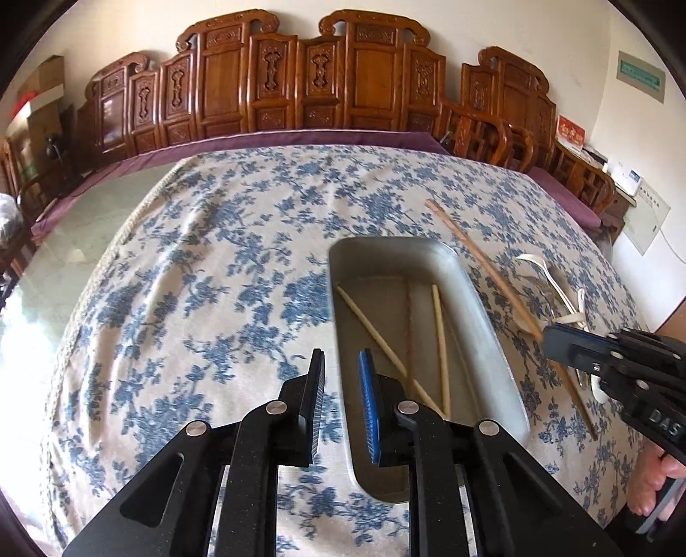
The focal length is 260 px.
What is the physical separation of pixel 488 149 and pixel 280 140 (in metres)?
0.78

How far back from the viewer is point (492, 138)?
2.274 feet

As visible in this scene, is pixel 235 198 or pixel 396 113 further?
pixel 396 113

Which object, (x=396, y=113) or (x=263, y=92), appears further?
(x=396, y=113)

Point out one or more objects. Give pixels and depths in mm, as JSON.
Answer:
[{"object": "metal tray", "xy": [489, 338], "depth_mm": 181}]

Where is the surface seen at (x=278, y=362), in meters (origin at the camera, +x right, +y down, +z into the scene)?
(-0.054, 0.059, 0.210)

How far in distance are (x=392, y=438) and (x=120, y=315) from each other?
30.7 centimetres

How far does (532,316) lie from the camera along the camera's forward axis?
0.26 m

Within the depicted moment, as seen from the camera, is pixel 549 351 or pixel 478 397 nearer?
pixel 549 351

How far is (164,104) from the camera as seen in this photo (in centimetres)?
84.0

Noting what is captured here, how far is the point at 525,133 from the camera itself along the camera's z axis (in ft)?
2.07

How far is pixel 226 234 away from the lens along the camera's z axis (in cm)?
31.2

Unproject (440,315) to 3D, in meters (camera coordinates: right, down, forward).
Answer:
(0.096, 0.024, 0.246)

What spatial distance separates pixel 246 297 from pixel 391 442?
21.9 centimetres

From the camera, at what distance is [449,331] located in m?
0.24

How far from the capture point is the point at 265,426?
0.233 ft

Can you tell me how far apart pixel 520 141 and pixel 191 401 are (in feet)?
3.63

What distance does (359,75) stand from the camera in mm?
901
